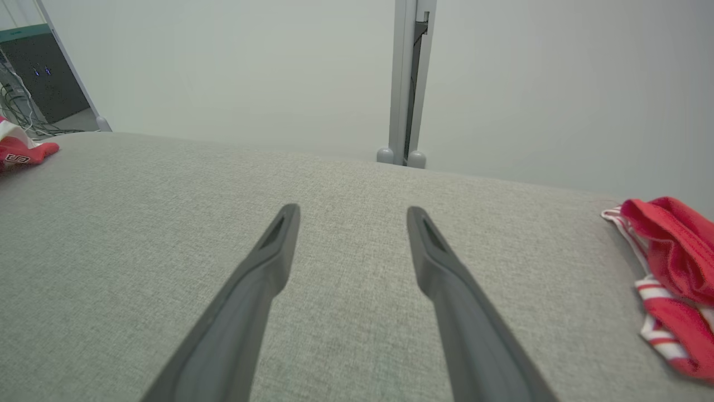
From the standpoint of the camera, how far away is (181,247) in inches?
8.23

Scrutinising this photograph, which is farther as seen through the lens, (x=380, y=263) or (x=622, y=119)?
(x=622, y=119)

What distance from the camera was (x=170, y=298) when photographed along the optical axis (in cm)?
17.3

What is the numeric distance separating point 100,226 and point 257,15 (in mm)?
506

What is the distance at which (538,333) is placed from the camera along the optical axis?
5.99 inches

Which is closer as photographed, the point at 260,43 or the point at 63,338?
the point at 63,338

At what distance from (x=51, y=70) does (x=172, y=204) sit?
2185 millimetres

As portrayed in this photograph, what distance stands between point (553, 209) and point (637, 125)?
37.9 cm

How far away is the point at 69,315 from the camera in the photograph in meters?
0.16

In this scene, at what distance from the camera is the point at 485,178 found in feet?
1.00

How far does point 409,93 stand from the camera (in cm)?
55.7

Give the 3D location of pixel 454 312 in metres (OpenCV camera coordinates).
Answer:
(0.025, 0.029, 0.068)

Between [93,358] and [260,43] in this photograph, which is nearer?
[93,358]

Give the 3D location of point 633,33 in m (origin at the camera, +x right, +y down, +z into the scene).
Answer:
(0.418, -0.244, 0.382)

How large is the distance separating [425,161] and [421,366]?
51.8cm

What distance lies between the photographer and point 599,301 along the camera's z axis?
0.17 metres

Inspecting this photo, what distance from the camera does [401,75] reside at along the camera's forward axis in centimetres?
53.0
